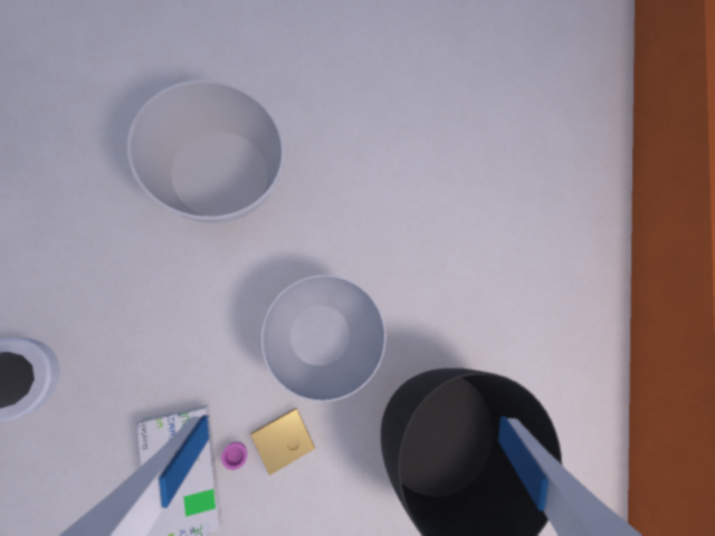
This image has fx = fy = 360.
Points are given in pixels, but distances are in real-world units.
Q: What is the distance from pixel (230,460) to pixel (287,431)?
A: about 3.0 inches
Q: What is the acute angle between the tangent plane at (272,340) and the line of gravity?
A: about 23 deg
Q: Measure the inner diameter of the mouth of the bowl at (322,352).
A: about 5.6 inches
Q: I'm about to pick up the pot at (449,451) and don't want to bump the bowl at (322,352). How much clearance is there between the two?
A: about 1.8 inches
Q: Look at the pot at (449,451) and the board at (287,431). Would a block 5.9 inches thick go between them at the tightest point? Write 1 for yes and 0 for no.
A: 0
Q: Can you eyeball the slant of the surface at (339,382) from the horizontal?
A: about 65 deg
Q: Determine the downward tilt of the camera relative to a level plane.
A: about 76 deg
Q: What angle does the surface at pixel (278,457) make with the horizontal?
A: about 0 deg
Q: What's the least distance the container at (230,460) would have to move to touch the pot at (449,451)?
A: about 6.5 inches
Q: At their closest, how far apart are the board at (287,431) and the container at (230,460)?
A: about 0.4 inches
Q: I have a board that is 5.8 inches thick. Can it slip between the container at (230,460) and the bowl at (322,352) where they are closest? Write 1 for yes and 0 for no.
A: 0
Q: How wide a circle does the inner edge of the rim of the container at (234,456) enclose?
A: about 0.9 inches
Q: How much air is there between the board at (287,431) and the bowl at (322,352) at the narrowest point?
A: about 1.6 inches
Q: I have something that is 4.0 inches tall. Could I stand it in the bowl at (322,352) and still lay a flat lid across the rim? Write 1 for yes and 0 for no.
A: 0
